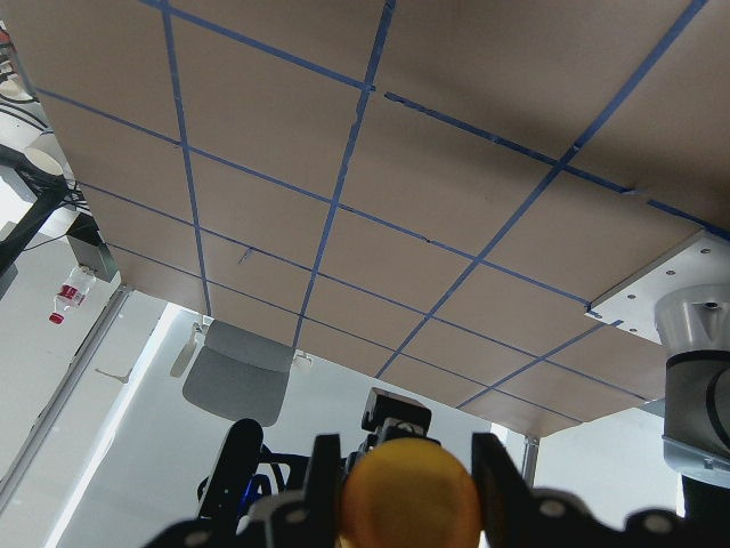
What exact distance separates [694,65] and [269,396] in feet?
6.44

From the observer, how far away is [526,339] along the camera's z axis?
1.01 metres

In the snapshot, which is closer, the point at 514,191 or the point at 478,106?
the point at 478,106

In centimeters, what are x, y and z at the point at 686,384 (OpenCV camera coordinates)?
(39.6, 13.7, 65.8)

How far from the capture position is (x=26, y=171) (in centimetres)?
113.7

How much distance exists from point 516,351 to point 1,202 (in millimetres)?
1257

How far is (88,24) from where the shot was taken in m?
0.64

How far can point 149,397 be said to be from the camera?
2.28 m

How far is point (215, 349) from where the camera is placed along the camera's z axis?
217.8 centimetres

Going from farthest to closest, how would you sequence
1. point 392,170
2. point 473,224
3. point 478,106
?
point 473,224 → point 392,170 → point 478,106

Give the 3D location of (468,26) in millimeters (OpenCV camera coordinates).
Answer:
(95, -234, 502)

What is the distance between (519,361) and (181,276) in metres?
0.79

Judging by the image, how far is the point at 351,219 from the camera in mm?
835

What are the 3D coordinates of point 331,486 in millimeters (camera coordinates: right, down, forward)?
(-9, 51, 127)

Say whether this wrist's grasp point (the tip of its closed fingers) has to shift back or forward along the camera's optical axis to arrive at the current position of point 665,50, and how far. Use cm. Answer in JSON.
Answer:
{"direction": "forward", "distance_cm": 30.5}

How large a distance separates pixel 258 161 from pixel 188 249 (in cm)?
40.8

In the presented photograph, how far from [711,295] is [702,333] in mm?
54

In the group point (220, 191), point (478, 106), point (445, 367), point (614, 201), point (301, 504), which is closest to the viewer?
point (301, 504)

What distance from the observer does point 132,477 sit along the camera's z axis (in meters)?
2.19

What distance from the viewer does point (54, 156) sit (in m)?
0.96

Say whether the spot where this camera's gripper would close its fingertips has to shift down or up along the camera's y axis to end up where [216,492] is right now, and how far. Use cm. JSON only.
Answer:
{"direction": "down", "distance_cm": 7.2}

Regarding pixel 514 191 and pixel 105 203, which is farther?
pixel 105 203

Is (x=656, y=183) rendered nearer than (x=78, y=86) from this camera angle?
Yes

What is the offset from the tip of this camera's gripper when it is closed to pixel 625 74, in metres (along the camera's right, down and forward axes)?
(0.230, -0.244, 0.336)

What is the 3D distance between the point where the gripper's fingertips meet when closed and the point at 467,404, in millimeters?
1328

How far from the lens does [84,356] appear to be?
50.38 inches

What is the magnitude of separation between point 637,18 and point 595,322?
54.9 cm
